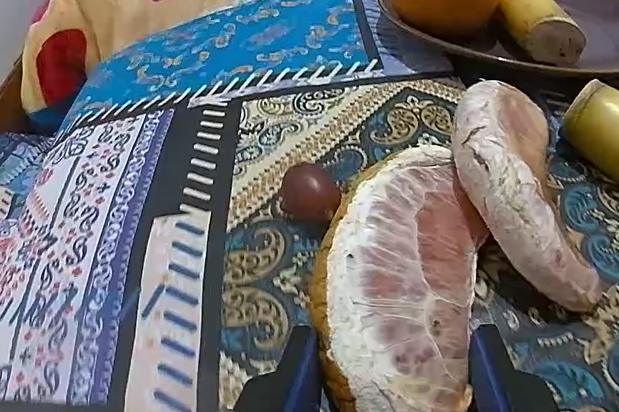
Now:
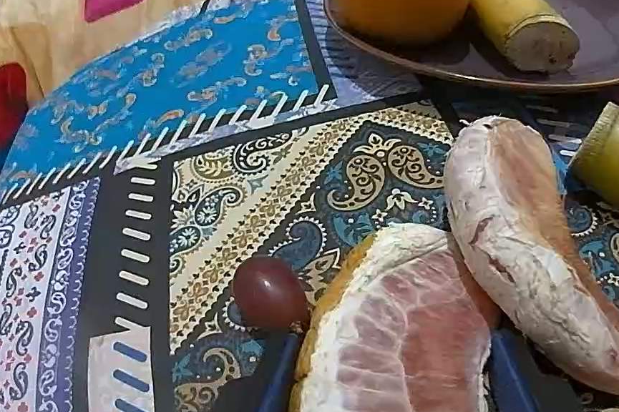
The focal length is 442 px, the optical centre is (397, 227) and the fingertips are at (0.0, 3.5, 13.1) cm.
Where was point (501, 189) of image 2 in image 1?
[496, 117]
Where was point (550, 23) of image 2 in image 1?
[561, 22]
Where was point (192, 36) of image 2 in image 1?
[261, 13]
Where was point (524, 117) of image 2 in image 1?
[534, 95]
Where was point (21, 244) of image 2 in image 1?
[94, 153]
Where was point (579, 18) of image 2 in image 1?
[590, 25]
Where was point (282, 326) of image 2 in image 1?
[323, 215]
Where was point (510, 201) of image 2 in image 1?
[501, 126]
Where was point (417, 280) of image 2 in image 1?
[435, 177]
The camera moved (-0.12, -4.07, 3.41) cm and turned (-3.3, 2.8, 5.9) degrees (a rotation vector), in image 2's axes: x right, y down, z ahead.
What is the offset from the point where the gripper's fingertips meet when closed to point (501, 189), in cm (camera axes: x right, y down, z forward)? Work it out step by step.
In image 1: (496, 117)
Lens distortion: small
Without the rotation = (496, 117) rotated by (3.3, -2.8, -5.9) degrees = (462, 82)
Disparity in y = 82 - 189 = -107 px
Pixels from centre = 82 - 227 = -145 px
Depth = (focal length × move down - pixels from centre × move ahead) / disparity = (442 × (-4.07) - (-145) × 3.41) / (-107) = (-1798.94 - (-494.45)) / (-107) = -1304.49 / (-107) = 12.2 cm
Right of the camera = (x - centre x) × depth / focal length = (501 - 397) × 12.2 / 442 = 2.9 cm
Down from the camera = (y - centre y) × depth / focal length = (189 - 227) × 12.2 / 442 = -1.0 cm
Offset = (right, down, depth) - fingertips = (2.9, -1.0, 12.2) - (0.0, 3.5, 13.1) = (2.9, -4.5, -0.9) cm
Between the fingers? no
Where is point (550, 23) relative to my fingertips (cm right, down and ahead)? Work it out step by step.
In image 1: (561, 22)
Lens distortion: too large to triangulate
Depth ≈ 17.1 cm
Right of the camera ≈ 6.7 cm
Down from the camera ≈ -9.0 cm
Offset = (right, down, depth) - fingertips = (6.7, -9.0, 17.1) - (0.0, 3.5, 13.1) = (6.7, -12.5, 4.0) cm
Between the fingers? no
